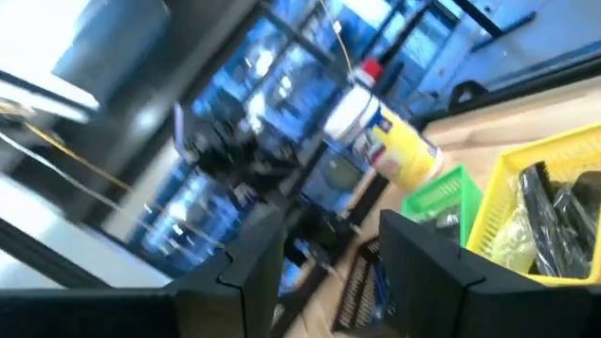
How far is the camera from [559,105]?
393mm

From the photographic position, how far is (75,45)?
2445 mm

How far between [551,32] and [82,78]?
3428 millimetres

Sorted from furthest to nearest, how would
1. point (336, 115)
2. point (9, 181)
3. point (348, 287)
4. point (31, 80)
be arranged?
point (9, 181) → point (31, 80) → point (336, 115) → point (348, 287)

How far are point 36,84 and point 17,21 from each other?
13.01 inches

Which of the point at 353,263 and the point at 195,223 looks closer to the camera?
the point at 353,263

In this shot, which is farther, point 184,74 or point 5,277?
point 184,74

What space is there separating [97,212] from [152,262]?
0.709m

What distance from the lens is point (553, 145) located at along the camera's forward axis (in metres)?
0.294

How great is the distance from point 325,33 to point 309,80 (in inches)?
21.23

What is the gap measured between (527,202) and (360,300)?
10.76 inches

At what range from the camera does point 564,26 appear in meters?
1.894

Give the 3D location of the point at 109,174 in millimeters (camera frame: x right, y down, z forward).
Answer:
(-1795, 54, 2905)

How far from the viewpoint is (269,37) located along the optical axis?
3355mm

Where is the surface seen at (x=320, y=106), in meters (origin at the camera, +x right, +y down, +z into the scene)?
(0.232, -0.703, 3.461)

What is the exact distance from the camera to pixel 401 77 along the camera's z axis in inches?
129.13

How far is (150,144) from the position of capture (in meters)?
3.012

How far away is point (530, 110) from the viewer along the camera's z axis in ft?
1.439

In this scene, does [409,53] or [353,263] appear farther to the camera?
[409,53]

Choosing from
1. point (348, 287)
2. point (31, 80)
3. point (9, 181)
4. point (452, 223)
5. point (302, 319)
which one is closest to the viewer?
point (452, 223)

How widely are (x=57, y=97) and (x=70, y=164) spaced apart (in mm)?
1368

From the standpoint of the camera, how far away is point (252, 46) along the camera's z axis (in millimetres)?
3361

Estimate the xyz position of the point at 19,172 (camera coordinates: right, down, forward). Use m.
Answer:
(-2.496, 0.034, 2.749)
